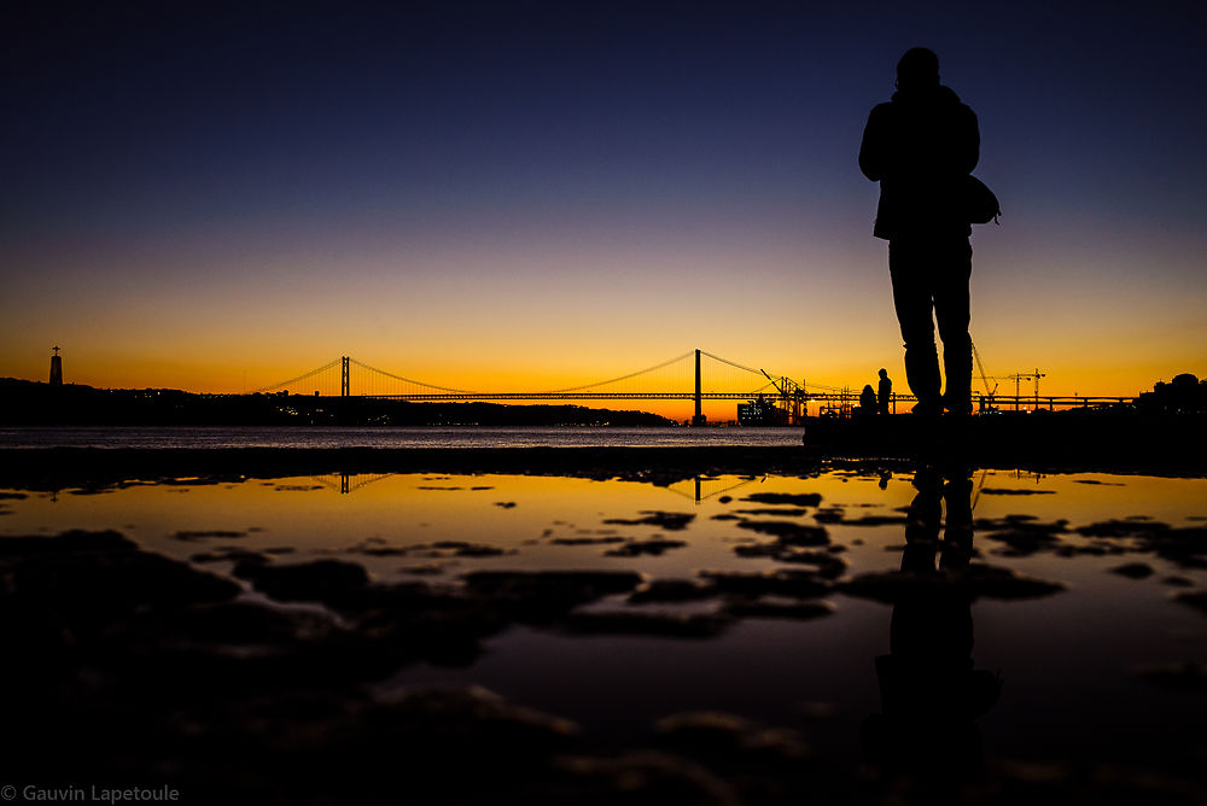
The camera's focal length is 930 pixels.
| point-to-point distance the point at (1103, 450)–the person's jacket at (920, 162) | 7.6 feet |
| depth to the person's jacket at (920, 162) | 14.5 feet |
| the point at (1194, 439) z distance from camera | 17.1 feet |
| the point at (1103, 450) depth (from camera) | 18.1 feet |
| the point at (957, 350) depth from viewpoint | 15.0 feet |
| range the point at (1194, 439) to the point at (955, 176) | 7.3 feet |
